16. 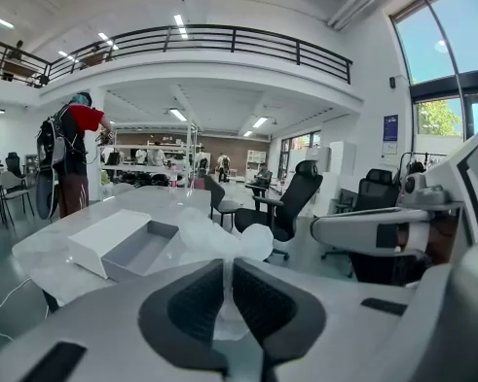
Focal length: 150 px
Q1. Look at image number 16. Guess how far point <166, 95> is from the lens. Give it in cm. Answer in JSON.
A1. {"value_cm": 307}

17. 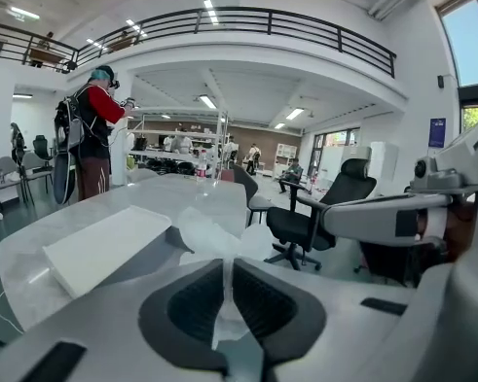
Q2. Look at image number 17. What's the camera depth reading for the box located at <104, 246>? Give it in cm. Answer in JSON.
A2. {"value_cm": 20}

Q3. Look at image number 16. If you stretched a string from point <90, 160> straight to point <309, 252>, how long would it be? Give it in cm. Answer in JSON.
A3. {"value_cm": 389}

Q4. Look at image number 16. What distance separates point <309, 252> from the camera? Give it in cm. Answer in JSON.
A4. {"value_cm": 171}

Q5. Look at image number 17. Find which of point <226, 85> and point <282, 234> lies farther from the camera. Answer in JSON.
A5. {"value": "point <226, 85>"}

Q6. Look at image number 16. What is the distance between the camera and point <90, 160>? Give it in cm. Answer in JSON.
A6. {"value_cm": 193}

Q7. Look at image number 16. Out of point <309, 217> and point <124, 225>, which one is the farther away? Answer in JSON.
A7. {"value": "point <309, 217>"}

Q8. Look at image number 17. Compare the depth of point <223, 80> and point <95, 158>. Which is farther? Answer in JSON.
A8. {"value": "point <223, 80>"}

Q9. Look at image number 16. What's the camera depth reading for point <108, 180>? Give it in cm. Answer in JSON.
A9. {"value_cm": 291}

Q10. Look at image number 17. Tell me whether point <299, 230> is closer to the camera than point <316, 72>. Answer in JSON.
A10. {"value": true}

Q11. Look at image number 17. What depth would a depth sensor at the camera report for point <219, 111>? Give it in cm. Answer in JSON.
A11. {"value_cm": 208}

